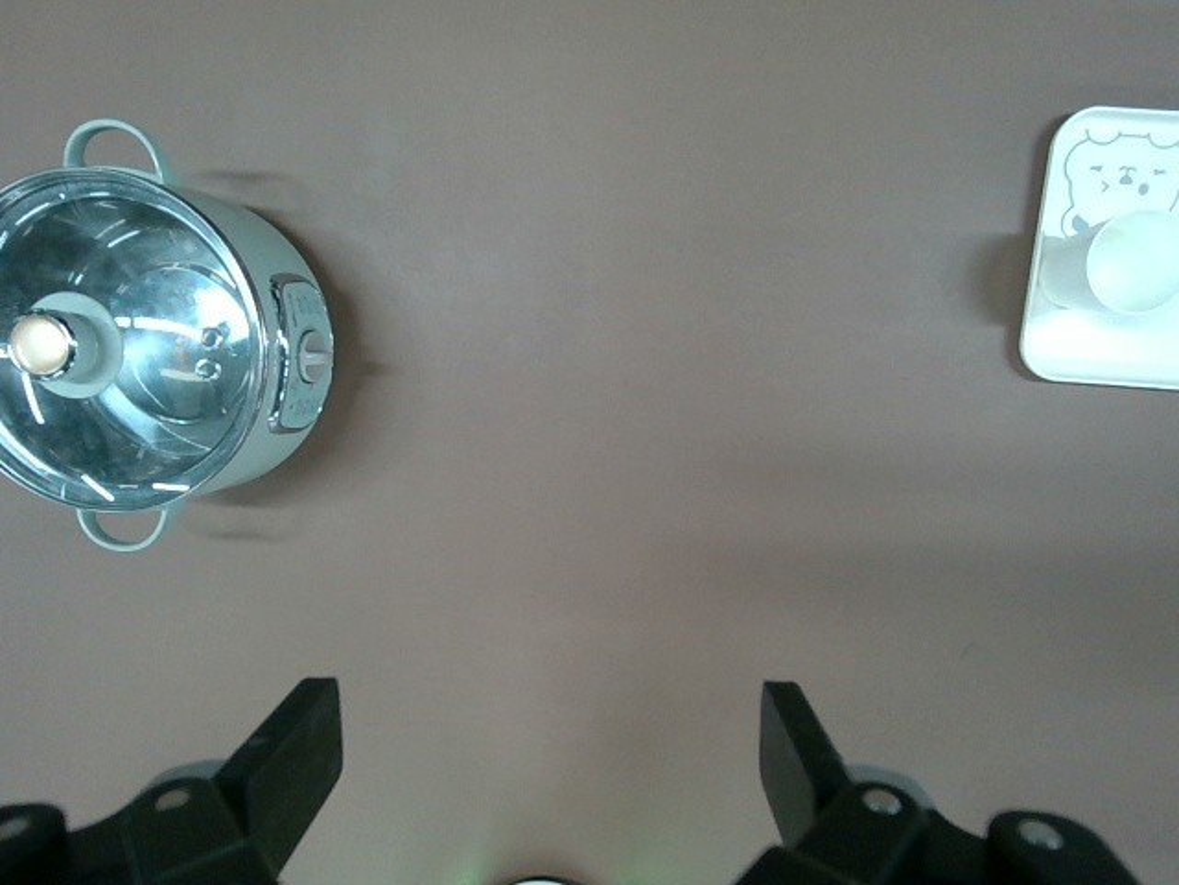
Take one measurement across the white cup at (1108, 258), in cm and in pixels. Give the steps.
Real span ≈ 6.4 cm
Edges: (1108, 220), (1108, 310)
Apparent span = 310 - 220 = 90 px
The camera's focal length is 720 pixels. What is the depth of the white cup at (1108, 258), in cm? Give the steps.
Distance = focal length * real span / apparent span = 720 * 6.4 / 90 = 51.2 cm
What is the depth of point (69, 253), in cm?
53.4
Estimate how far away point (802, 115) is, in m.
0.590
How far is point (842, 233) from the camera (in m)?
0.603
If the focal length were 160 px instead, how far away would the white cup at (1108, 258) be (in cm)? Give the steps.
Distance = focal length * real span / apparent span = 160 * 6.4 / 90 = 11.4 cm
